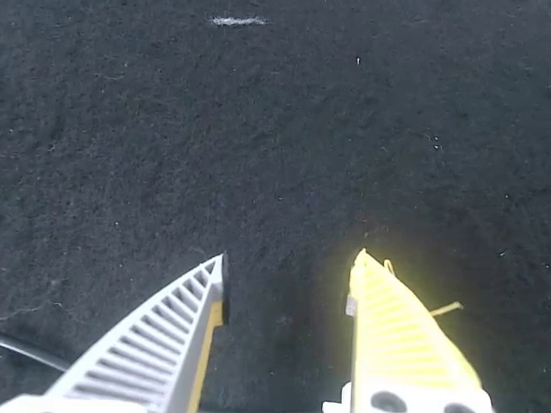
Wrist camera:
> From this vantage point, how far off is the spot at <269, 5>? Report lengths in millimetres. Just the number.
290
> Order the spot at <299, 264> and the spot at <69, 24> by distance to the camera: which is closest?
spot at <299, 264>
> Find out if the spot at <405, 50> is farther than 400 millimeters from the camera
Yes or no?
no
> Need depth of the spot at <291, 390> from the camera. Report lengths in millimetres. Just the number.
168
